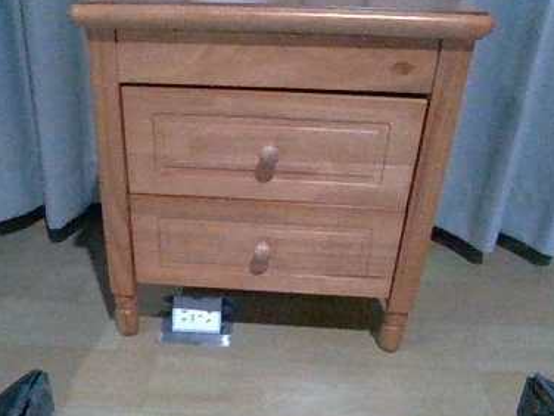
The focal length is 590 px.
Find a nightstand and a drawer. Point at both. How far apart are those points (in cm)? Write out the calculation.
Nightstand: at (279, 117), depth ≈ 70.9 cm
Drawer: at (298, 146), depth ≈ 72.7 cm
Difference in the image plane ≈ 4.1 cm
Depth difference = 72.7 - 70.9 = 1.8 cm
Distance = √(difference in the image plane² + depth difference²) = √(4.1² + 1.8²) = 4.5 cm
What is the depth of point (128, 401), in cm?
82.5
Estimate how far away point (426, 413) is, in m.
0.818
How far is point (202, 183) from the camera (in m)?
0.757
